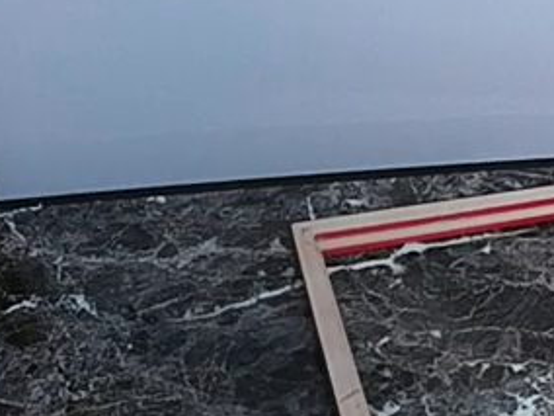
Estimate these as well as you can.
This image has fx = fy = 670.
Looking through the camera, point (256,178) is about 0.602 metres away.
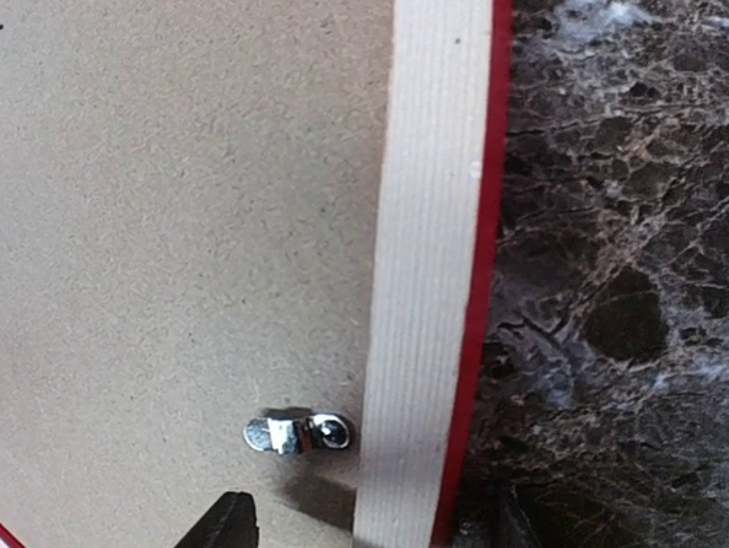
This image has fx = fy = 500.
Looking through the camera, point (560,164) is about 0.082 metres away.
